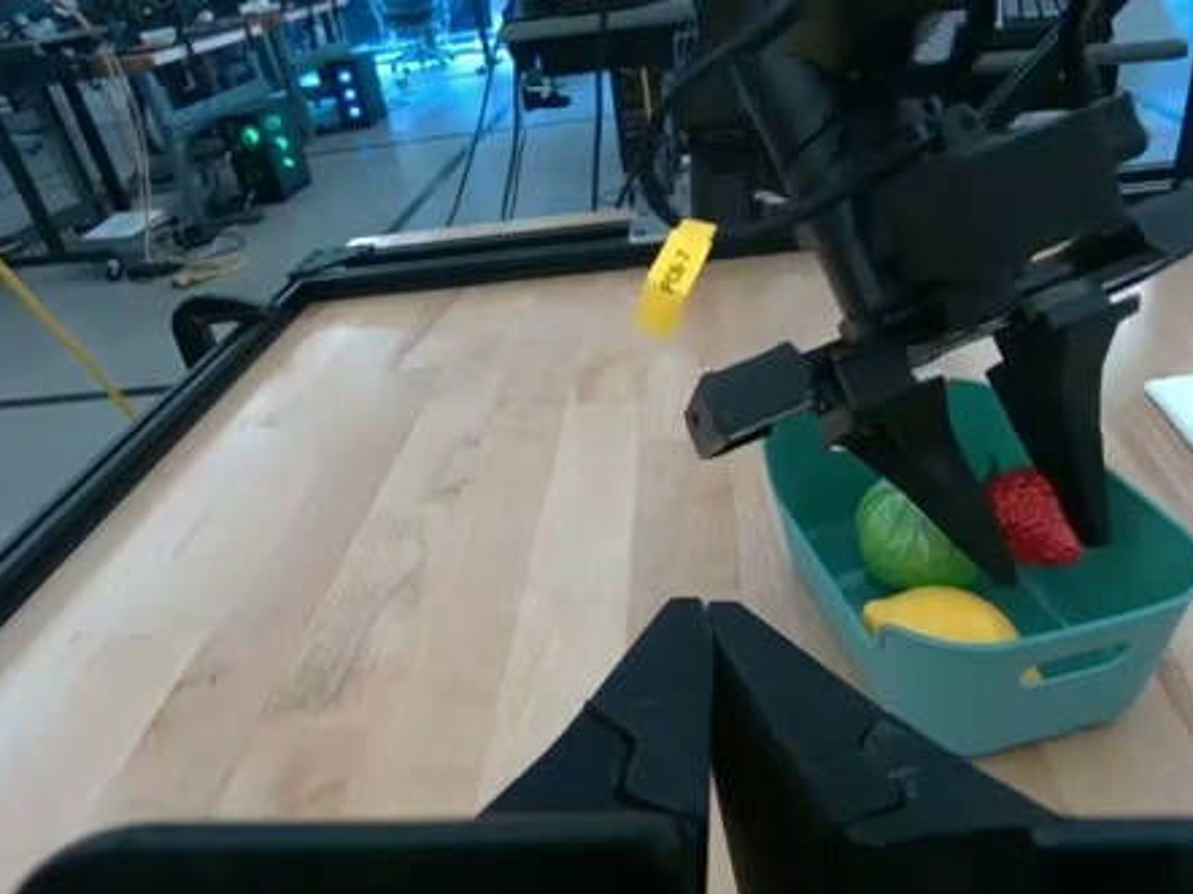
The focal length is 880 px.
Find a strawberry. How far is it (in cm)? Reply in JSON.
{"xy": [1043, 541], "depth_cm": 28.4}
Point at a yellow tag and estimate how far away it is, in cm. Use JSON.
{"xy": [684, 255], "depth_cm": 27.0}
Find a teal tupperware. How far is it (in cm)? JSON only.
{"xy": [940, 698], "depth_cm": 26.1}
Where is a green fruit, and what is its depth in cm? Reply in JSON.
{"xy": [910, 555], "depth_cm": 32.2}
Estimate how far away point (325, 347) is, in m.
0.661
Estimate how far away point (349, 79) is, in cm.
475.7
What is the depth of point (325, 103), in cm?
479.0
